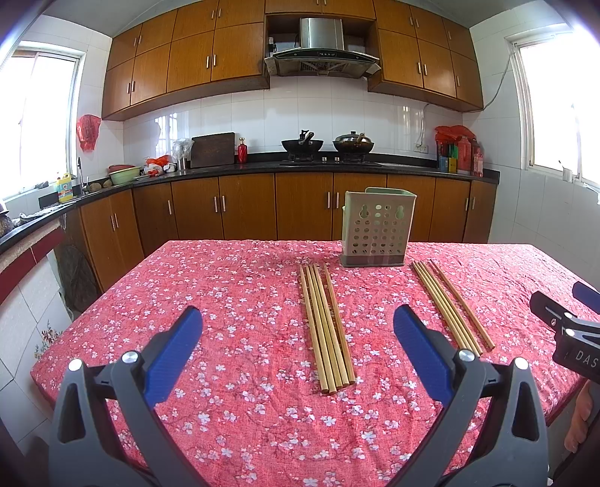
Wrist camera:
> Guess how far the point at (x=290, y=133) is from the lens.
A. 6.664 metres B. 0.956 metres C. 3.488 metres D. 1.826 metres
D. 1.826 metres
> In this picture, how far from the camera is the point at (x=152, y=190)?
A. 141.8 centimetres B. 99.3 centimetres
A. 141.8 centimetres
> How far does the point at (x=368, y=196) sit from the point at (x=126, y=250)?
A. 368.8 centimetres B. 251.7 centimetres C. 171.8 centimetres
C. 171.8 centimetres
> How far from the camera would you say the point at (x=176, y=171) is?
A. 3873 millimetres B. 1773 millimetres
B. 1773 millimetres
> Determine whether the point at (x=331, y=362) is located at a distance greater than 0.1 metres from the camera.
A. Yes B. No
A. Yes
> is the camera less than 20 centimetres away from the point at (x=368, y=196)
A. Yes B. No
B. No
